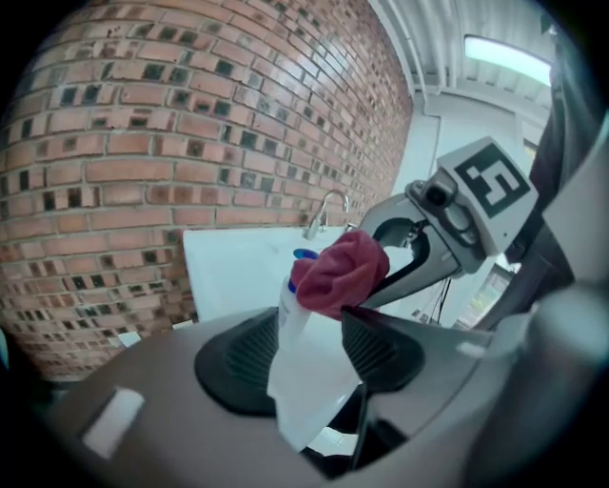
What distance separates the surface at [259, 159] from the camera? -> roughly 41.7 centimeters
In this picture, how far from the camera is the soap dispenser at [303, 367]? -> roughly 19.0 centimeters
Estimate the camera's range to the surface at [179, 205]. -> roughly 31.3 centimeters
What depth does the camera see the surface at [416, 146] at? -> roughly 122.8 centimeters
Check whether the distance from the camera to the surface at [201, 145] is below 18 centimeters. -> no
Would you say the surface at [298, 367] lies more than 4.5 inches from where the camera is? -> yes
